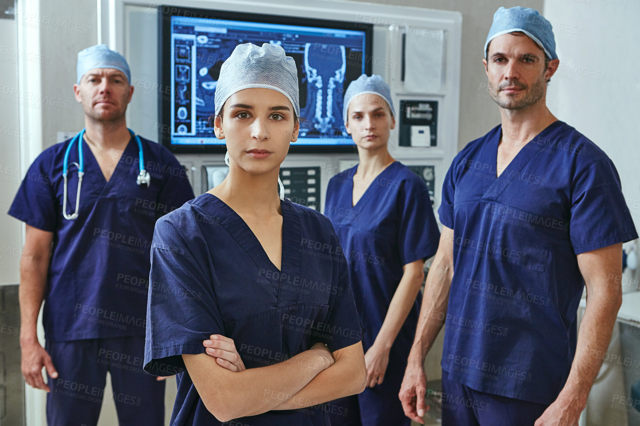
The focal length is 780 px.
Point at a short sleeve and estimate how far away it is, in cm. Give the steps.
Pixel: (176, 304)
Endpoints: (166, 220), (176, 372)
Span in the image = sqrt((176 - 166)**2 + (372 - 220)**2) = 152 px
Actual span ~ 32.2 cm
Distance from the camera = focal length * actual span / span in the image = 780 * 32.2 / 152 = 165.2 cm
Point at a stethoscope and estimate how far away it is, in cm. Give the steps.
Pixel: (81, 171)
Endpoints: (64, 183), (142, 153)
Span in the image = sqrt((142 - 64)**2 + (183 - 153)**2) = 84 px
Actual span ~ 27.5 cm
Distance from the camera = focal length * actual span / span in the image = 780 * 27.5 / 84 = 255.4 cm
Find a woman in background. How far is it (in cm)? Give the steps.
Pixel: (381, 251)
Endpoints: (375, 76), (386, 425)
Span in the image = sqrt((386 - 375)**2 + (425 - 76)**2) = 349 px
Actual span ~ 114.1 cm
Distance from the camera = focal length * actual span / span in the image = 780 * 114.1 / 349 = 255.0 cm
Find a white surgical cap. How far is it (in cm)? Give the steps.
Pixel: (258, 74)
Endpoints: (220, 74), (297, 72)
Span in the image = sqrt((297 - 220)**2 + (74 - 72)**2) = 77 px
Actual span ~ 17.0 cm
Distance from the camera = focal length * actual span / span in the image = 780 * 17.0 / 77 = 172.2 cm
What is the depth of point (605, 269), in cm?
203.2
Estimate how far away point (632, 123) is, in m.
3.356
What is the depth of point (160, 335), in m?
1.636
